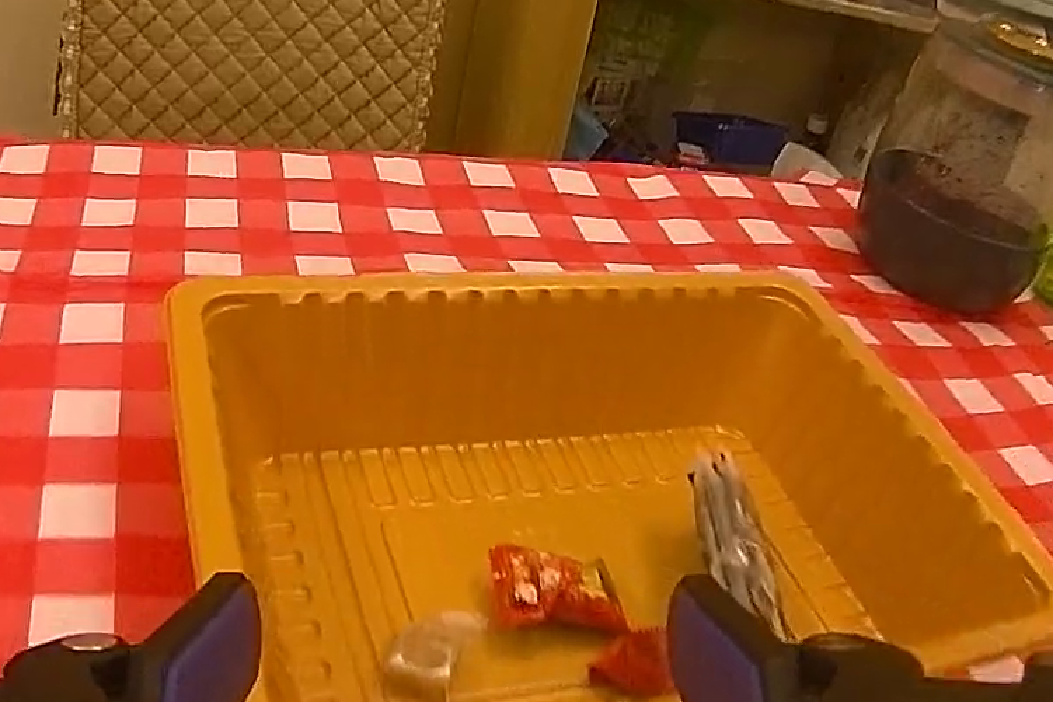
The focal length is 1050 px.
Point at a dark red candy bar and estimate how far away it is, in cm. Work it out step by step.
Location: (537, 589)
Edges: (491, 585), (612, 592)
Apparent size = sqrt((612 - 491)^2 + (592 - 585)^2) = 121 px
Real size ≈ 4.2 cm
Depth = focal length * real size / apparent size = 1050 * 4.2 / 121 = 36.4 cm
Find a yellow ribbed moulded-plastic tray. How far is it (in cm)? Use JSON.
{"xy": [373, 430], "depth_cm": 40.7}
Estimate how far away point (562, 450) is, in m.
0.430
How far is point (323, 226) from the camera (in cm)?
55.4
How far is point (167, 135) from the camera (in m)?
1.155
